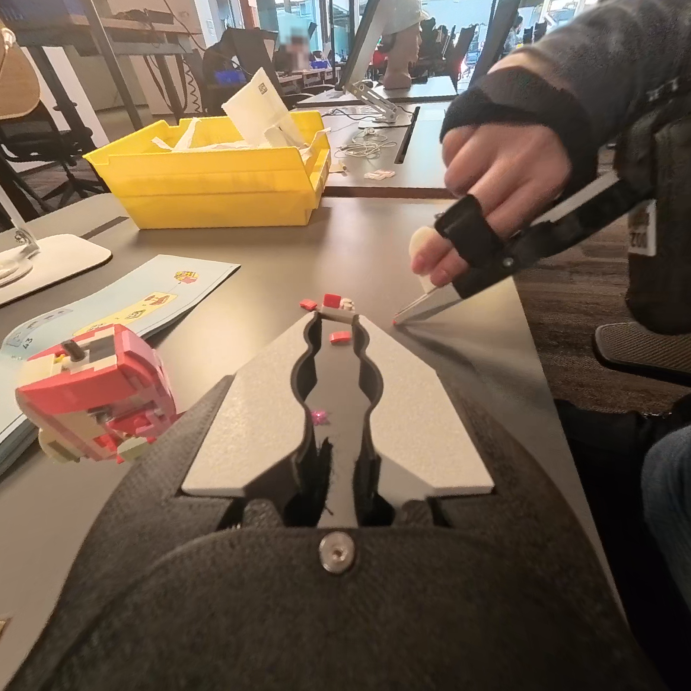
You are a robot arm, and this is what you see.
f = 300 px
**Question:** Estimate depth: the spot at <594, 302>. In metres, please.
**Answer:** 1.352 metres

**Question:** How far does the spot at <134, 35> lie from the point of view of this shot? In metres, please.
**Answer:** 1.790 metres

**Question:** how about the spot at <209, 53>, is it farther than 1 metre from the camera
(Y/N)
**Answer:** Y

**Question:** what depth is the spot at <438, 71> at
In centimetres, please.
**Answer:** 291.6 centimetres

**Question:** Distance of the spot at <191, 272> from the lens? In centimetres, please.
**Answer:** 35.2 centimetres

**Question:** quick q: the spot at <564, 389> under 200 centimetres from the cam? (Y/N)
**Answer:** Y

